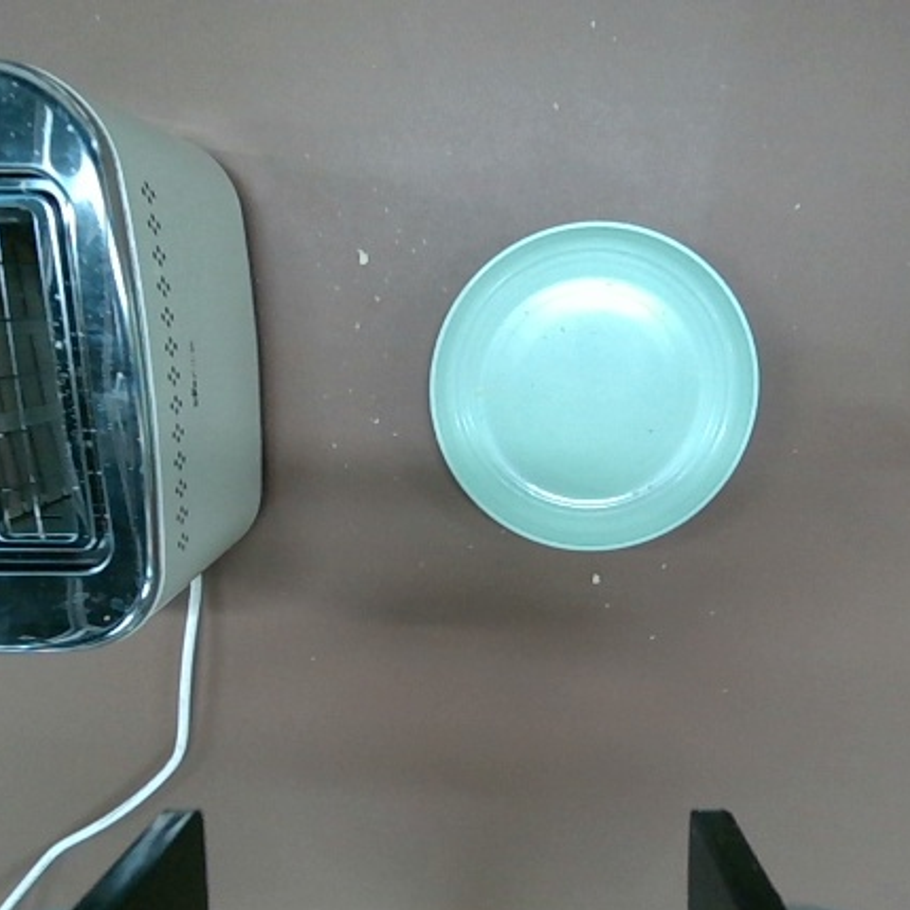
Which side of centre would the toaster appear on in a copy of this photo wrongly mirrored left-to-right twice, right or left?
Left.
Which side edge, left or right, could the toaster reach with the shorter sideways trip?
Left.
